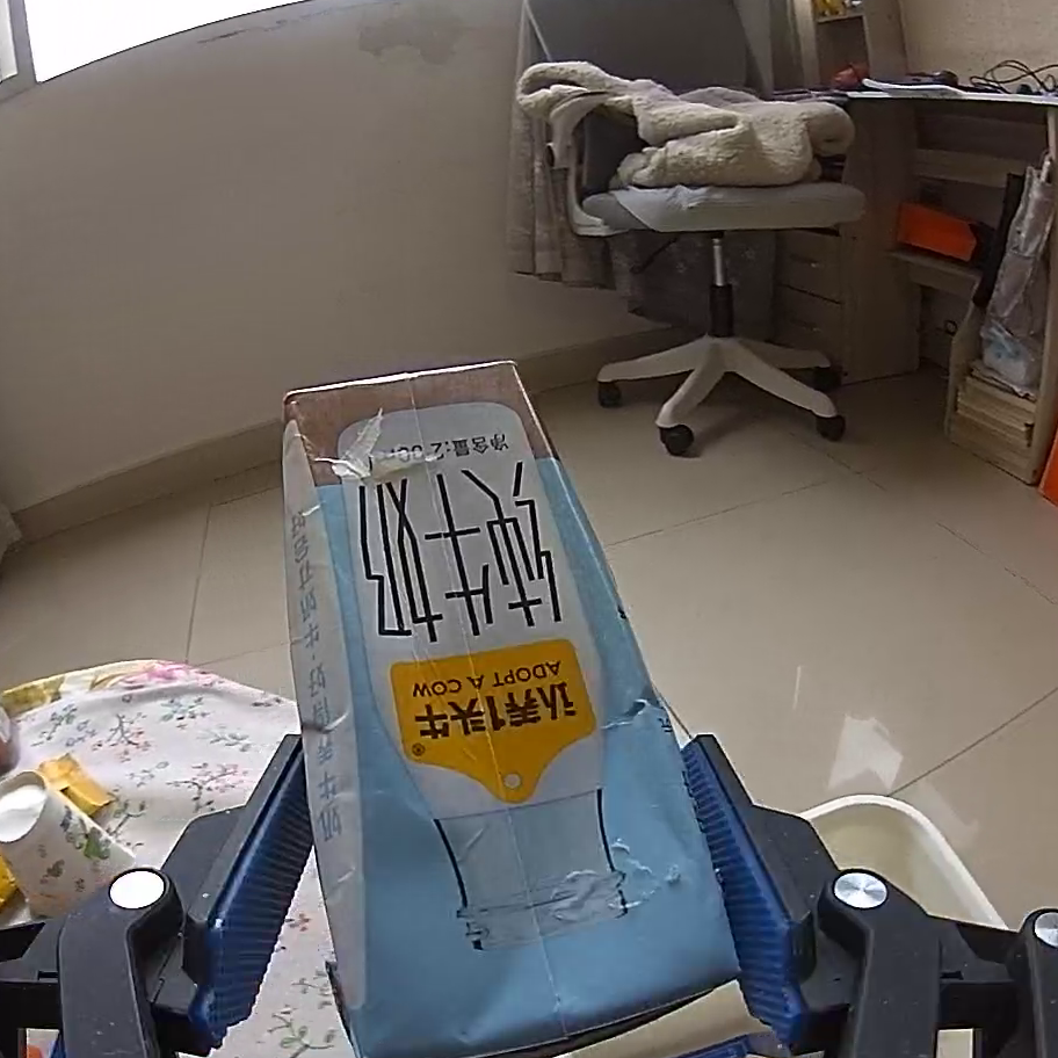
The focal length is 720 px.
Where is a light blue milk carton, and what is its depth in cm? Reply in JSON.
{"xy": [513, 860], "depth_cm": 8.4}
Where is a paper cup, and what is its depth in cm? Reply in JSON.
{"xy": [55, 849], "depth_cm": 32.1}
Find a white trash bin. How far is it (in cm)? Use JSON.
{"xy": [881, 833], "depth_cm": 33.2}
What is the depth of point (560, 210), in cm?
140.2
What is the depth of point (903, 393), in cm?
146.6
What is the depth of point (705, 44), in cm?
123.8
